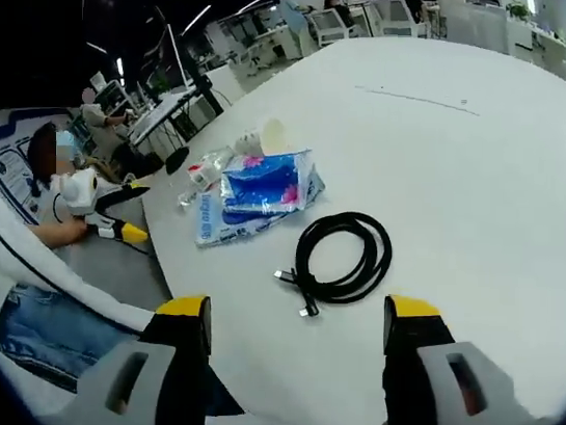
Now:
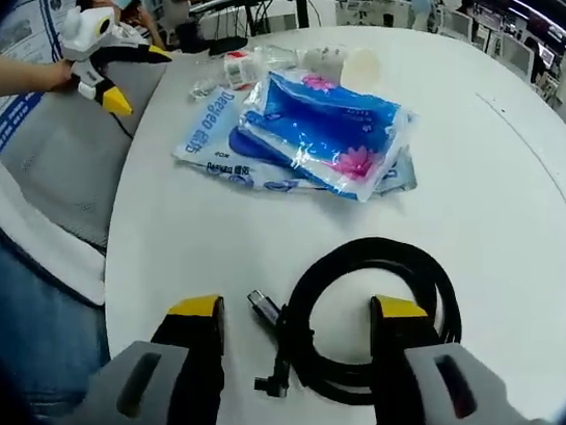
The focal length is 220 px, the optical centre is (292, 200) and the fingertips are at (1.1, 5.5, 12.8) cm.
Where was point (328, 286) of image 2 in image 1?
[311, 251]
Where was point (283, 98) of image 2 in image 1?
[239, 182]
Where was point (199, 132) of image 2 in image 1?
[204, 225]
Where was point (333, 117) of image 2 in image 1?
[270, 179]
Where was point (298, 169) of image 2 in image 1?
[267, 214]
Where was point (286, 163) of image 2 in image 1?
[260, 214]
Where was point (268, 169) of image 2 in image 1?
[253, 222]
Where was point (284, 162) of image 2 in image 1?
[258, 214]
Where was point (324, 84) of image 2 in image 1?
[256, 160]
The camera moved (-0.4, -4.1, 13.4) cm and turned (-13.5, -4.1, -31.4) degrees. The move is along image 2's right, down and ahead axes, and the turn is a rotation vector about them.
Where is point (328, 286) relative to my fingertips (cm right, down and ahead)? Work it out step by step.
In image 1: (311, 251)
Lens distortion: small
Without the rotation = (311, 251) rotated by (13.5, 4.1, 31.4) degrees = (310, 207)
Disparity in y = 207 - 286 = -79 px
Pixels from centre = 207 - 200 = 7 px
Depth = (focal length * move down - pixels from centre * move ahead) / disparity = (220 * (-4.1) - 7 * 13.4) / (-79) = (-902 - 93.8) / (-79) = -995.8 / (-79) = 12.6 cm
Right of the camera: about 2.2 cm
Down from the camera: about 5.2 cm
From the fingertips = (right, down, depth) - fingertips = (2.2, 5.2, 12.6) - (1.1, 5.5, 12.8) = (1.1, -0.3, -0.2) cm
If I closed now, would that point be between the fingertips? yes
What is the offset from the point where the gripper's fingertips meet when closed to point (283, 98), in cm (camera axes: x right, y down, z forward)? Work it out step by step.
In image 1: (239, 182)
Lens distortion: too large to triangulate
Estimated depth: about 18.1 cm
Right of the camera: about -0.9 cm
Down from the camera: about -9.1 cm
From the fingertips = (right, down, depth) - fingertips = (-0.9, -9.1, 18.1) - (1.1, 5.5, 12.8) = (-2.0, -14.6, 5.3) cm
If I closed now, would that point be between the fingertips? no
